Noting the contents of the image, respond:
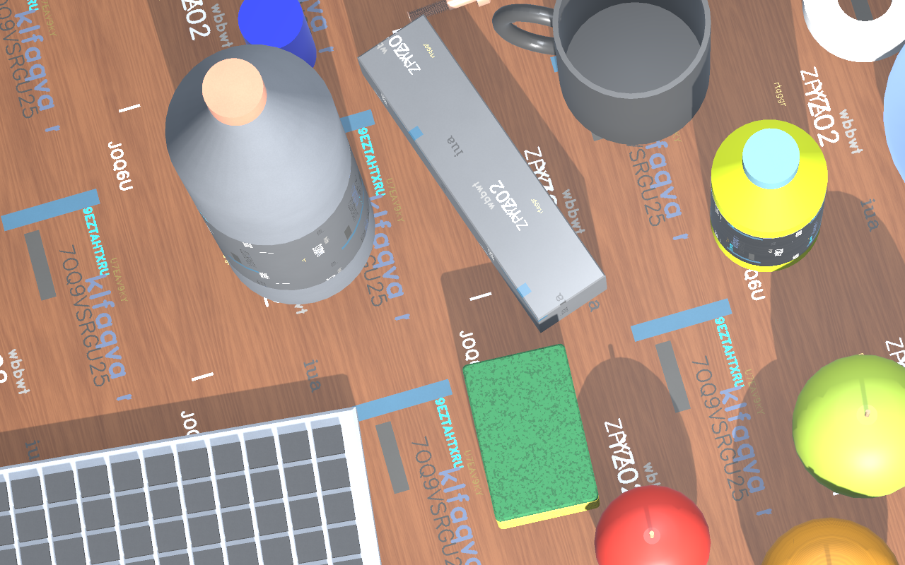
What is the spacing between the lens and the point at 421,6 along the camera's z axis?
214.7 cm

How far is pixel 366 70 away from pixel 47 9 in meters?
0.20

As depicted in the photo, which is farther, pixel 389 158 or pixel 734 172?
pixel 389 158

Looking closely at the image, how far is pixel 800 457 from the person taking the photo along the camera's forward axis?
2.04m

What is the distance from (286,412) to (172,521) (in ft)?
0.30

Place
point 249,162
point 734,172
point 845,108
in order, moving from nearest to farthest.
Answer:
1. point 249,162
2. point 734,172
3. point 845,108

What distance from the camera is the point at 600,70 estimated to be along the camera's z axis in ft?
6.98

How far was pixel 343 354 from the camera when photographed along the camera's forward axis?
2.11 meters

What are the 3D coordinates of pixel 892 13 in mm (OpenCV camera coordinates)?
(248, -152, 2109)

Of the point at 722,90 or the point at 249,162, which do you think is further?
the point at 722,90

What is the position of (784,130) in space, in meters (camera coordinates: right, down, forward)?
(0.178, -0.082, 2.002)

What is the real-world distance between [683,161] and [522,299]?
0.13 meters

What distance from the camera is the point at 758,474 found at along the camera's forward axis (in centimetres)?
207.9

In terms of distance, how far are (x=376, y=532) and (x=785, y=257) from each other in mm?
274

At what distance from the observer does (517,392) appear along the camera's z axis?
2061 millimetres

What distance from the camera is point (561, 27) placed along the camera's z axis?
206.6 cm

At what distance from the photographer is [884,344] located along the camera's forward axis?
2.09 meters
